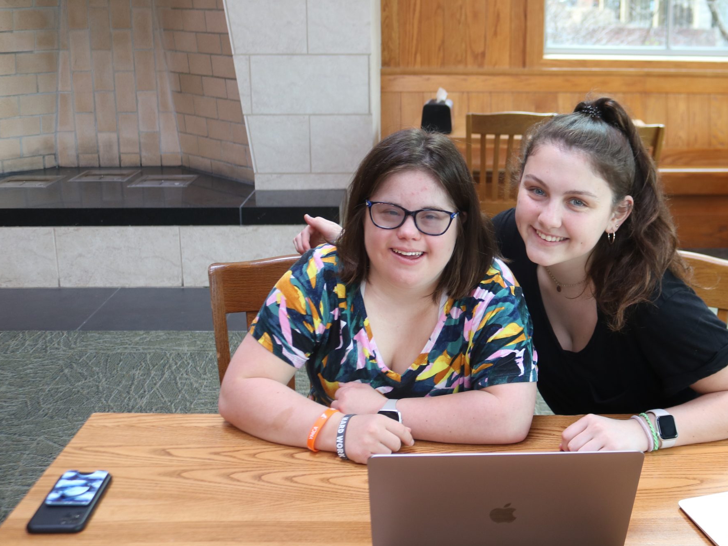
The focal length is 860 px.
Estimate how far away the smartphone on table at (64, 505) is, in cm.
113.2
